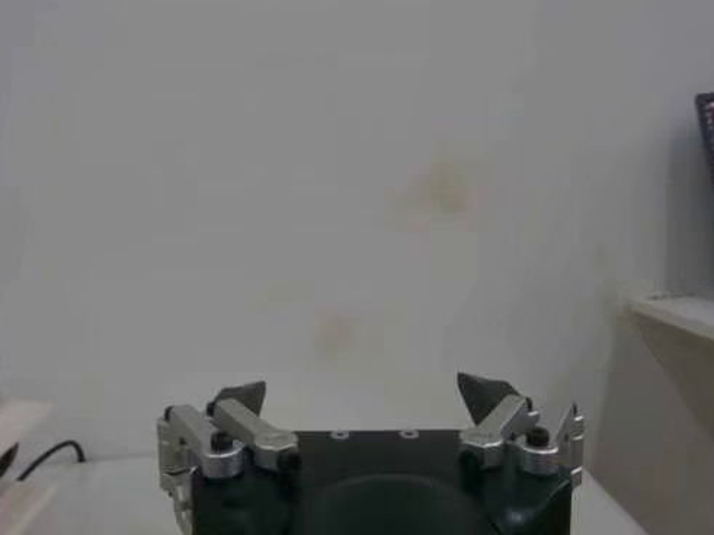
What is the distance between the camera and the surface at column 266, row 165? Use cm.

59.3

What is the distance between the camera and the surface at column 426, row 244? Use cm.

62.9

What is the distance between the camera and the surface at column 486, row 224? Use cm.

63.3

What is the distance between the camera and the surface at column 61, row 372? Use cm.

60.5

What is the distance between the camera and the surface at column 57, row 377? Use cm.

60.5

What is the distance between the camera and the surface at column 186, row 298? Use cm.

60.7

